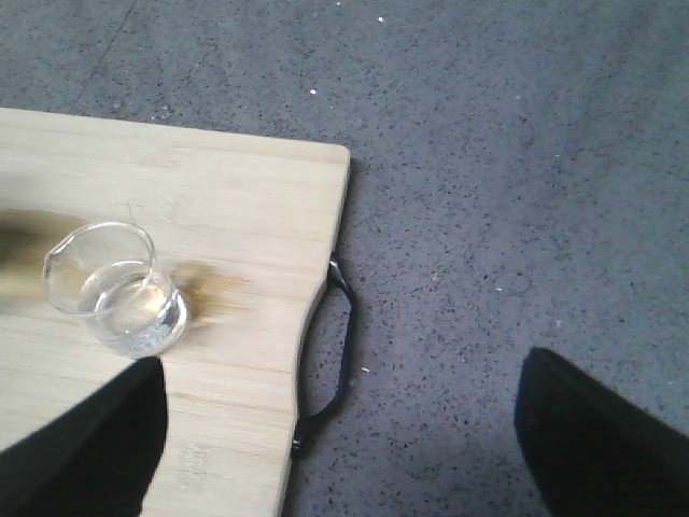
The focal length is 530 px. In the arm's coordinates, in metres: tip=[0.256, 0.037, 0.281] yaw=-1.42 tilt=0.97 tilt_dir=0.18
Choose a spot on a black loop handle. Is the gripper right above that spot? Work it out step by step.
Black loop handle: at (307, 424)
Where the gripper would land: (371, 512)
Gap right in the picture ≈ -0.030 m
Gap up in the picture ≈ 0.038 m
Picture right, in the arm's axes = (cos(yaw), sin(yaw)) = (cos(-1.42), sin(-1.42)) = (0.150, -0.989)
Picture up, in the arm's axes = (-sin(yaw), cos(yaw)) = (0.989, 0.150)
Move = gap right × picture right + gap up × picture up = -0.030 × (0.150, -0.989) + 0.038 × (0.989, 0.150) = (0.033, 0.035) m
New position = tip + move = (0.256, 0.037) + (0.033, 0.035) = (0.289, 0.072) m
Length of the move = √(0.033² + 0.035²) = 0.048 m
Lined up (within 0.02 m)? 0.048 ≥ 0.02, so no
